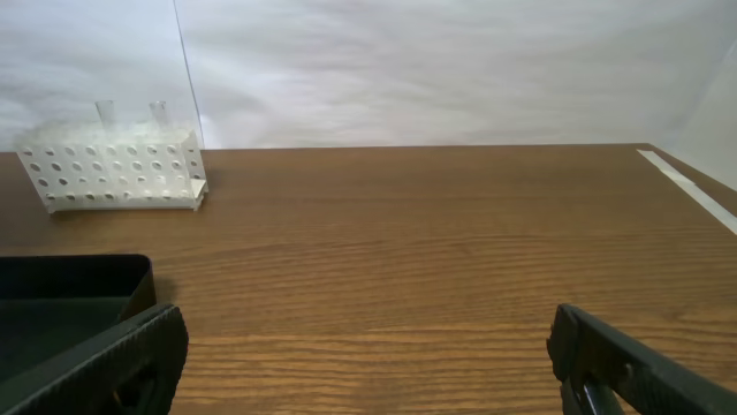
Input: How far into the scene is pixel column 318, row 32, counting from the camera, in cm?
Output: 54.3cm
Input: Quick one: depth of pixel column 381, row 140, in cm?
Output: 64.0cm
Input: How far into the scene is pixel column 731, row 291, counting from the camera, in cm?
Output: 35.9cm
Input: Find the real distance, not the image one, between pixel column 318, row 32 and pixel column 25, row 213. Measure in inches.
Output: 17.3in
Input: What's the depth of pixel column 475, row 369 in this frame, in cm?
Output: 28.2cm
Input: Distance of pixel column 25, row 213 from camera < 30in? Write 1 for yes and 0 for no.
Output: 1
